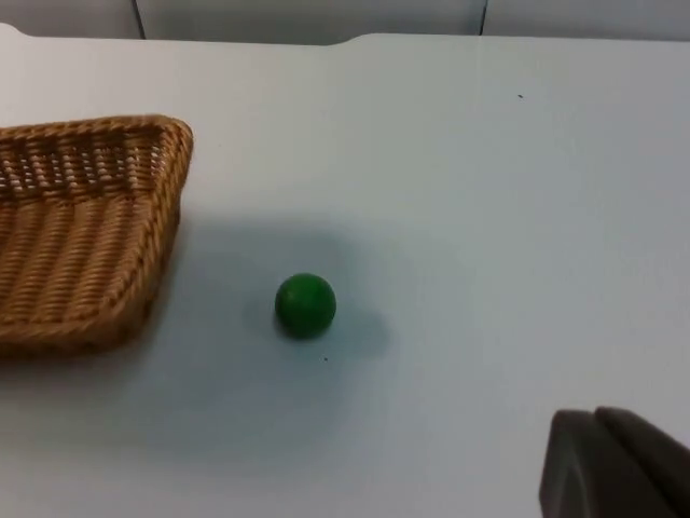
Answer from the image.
> Would you mind estimating how wide the ball is?
1.7 inches
> depth from camera for the ball
17.7 inches
